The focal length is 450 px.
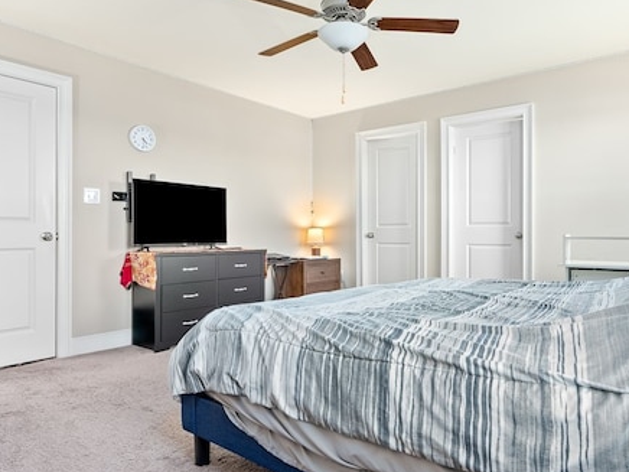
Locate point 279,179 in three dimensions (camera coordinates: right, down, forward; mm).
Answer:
(-419, -678, 5511)

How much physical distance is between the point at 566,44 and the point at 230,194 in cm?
342

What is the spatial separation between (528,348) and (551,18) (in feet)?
9.92

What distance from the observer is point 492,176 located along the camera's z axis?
179 inches

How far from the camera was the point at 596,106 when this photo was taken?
3847 mm

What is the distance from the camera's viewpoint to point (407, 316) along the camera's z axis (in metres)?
1.48

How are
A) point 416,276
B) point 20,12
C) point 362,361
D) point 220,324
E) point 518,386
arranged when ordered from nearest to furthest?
point 518,386, point 362,361, point 220,324, point 20,12, point 416,276

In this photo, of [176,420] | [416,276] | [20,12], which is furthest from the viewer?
[416,276]

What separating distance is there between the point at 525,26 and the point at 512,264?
7.14 feet

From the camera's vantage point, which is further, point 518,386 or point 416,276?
point 416,276

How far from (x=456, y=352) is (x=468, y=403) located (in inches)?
4.8

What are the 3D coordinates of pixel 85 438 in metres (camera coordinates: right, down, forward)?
(-1.06, 0.94, 2.14)

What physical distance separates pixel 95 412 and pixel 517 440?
228 cm

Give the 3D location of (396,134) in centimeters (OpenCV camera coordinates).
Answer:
(95, -117, 522)

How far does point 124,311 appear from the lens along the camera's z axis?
408cm

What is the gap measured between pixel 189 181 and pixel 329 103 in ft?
6.09

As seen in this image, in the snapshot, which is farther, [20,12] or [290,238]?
[290,238]

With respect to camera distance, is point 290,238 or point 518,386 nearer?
point 518,386

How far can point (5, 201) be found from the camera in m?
3.40

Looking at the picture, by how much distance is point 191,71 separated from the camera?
4312 millimetres

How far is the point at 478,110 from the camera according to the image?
4546mm

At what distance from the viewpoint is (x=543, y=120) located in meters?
4.14

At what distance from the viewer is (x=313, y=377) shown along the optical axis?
4.37ft
